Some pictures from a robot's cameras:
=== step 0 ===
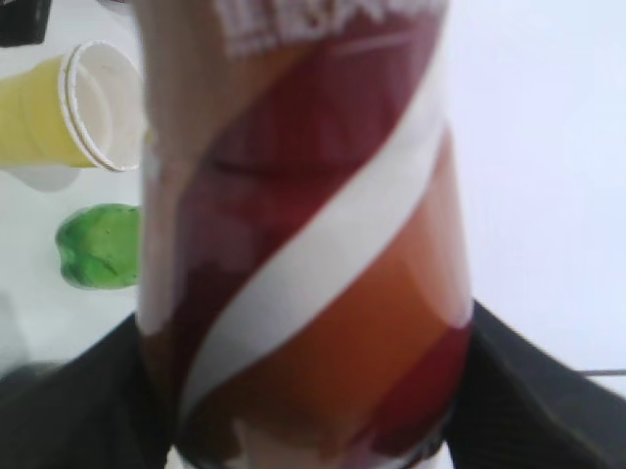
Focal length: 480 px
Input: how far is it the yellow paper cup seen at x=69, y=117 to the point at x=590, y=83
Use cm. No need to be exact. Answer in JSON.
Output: {"result_cm": 46}
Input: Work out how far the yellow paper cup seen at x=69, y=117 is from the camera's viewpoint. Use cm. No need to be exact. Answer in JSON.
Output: {"result_cm": 26}
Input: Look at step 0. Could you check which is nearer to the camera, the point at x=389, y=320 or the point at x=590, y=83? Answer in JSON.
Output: {"result": "point at x=389, y=320"}
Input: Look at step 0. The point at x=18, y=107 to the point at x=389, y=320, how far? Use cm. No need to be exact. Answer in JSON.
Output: {"result_cm": 27}
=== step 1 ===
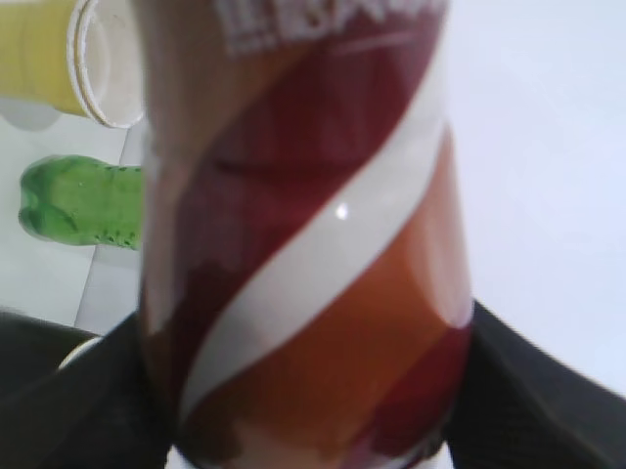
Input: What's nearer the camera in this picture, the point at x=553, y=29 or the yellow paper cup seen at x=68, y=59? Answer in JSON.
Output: {"result": "yellow paper cup seen at x=68, y=59"}
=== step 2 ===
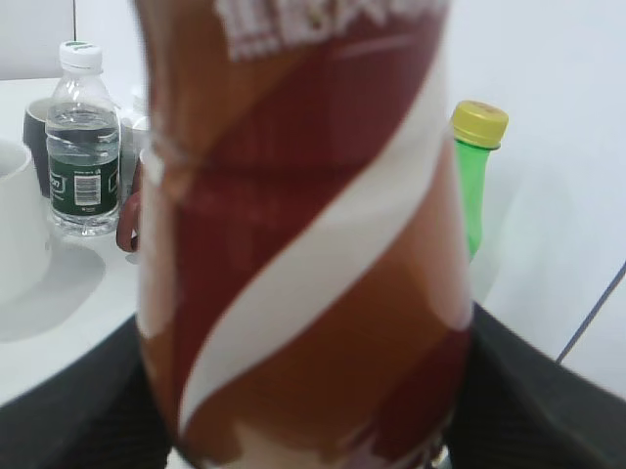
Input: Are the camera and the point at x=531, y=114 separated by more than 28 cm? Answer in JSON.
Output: {"result": true}
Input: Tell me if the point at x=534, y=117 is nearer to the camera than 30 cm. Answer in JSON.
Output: {"result": false}
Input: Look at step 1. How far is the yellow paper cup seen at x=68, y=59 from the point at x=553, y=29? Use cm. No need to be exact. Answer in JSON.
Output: {"result_cm": 40}
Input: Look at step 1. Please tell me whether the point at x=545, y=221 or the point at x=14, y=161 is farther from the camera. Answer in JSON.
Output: {"result": "point at x=545, y=221"}
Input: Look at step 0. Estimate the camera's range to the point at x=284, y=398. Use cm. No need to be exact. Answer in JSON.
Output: {"result_cm": 7}
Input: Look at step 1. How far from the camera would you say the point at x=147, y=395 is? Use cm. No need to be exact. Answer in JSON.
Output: {"result_cm": 9}
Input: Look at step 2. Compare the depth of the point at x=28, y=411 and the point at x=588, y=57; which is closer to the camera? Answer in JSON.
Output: {"result": "point at x=28, y=411"}
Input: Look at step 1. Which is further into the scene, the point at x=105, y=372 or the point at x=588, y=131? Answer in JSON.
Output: {"result": "point at x=588, y=131"}
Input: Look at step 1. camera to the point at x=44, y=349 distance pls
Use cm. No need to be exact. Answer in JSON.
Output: {"result_cm": 28}
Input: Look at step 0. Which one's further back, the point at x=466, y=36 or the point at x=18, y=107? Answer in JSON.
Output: {"result": "point at x=466, y=36"}
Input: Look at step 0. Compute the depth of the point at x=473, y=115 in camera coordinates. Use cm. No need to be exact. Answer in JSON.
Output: {"result_cm": 50}
